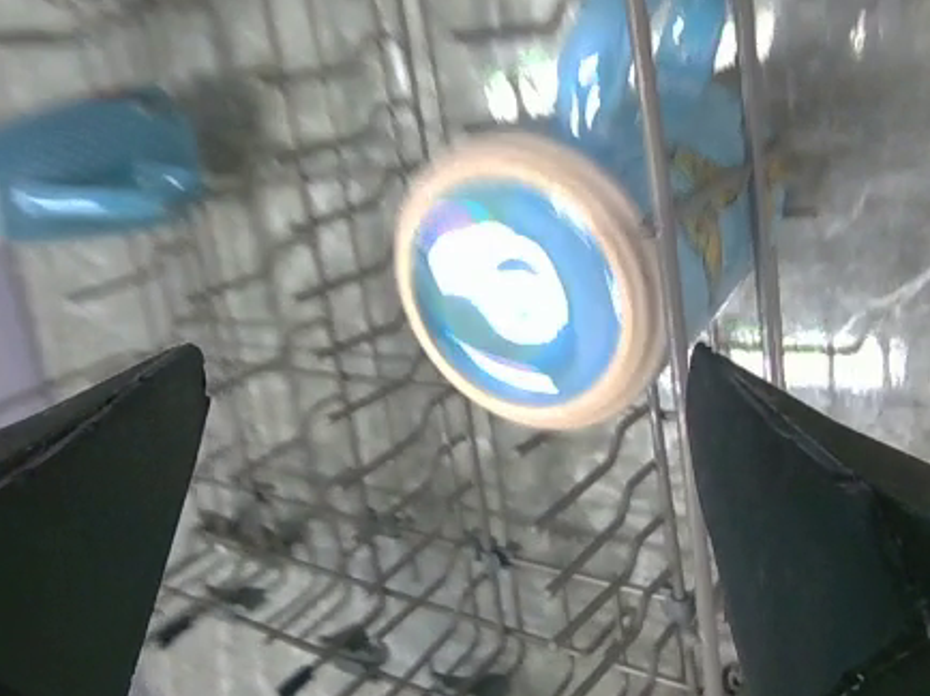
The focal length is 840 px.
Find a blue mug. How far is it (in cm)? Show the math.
Location: (103, 163)
Edges: (60, 105), (86, 237)
Span in pixels = √((86 − 60)² + (237 − 105)²) = 135 px
Real span ≈ 7.1 cm
Distance from the camera = focal length × real span / span in pixels = 840 × 7.1 / 135 = 44.2 cm
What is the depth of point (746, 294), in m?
0.356
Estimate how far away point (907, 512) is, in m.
0.077
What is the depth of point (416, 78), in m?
0.423
